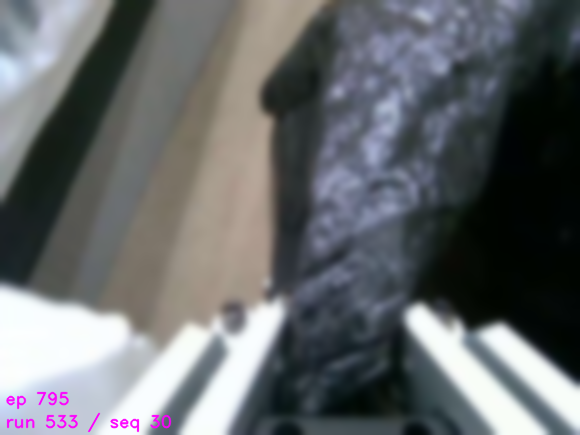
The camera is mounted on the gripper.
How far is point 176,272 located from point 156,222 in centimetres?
9.5cm
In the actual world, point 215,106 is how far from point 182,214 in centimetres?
20.6cm
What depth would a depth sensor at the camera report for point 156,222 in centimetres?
55.7cm
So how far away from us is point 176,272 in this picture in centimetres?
51.3cm
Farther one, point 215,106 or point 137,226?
point 215,106
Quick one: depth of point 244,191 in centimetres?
55.3cm
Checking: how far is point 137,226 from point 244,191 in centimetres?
21.1cm
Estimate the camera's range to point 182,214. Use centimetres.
55.5cm
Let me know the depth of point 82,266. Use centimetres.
46.6cm
